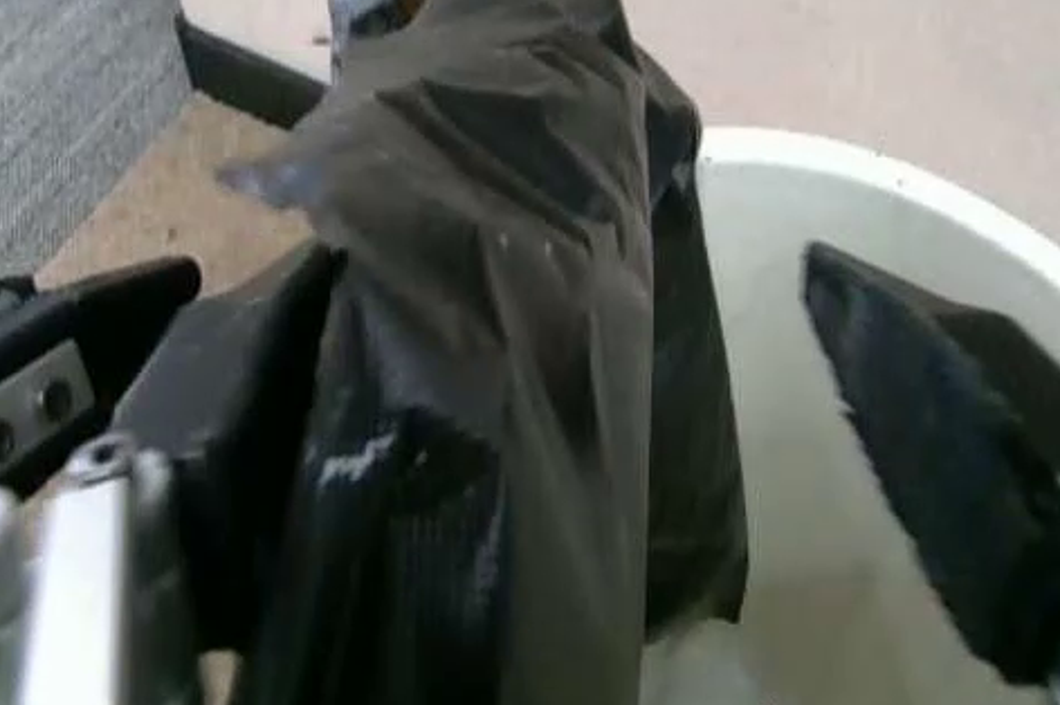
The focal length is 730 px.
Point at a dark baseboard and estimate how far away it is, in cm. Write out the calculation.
Location: (234, 75)
Opposite edges: (226, 102), (251, 51)
Apparent size = sqrt((251 - 226)^2 + (102 - 51)^2) = 57 px
True size ≈ 5.3 cm
Distance from the camera = focal length * true size / apparent size = 730 * 5.3 / 57 = 67.9 cm
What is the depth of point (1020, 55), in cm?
33.5
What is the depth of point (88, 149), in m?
0.66
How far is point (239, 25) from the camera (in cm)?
61.7
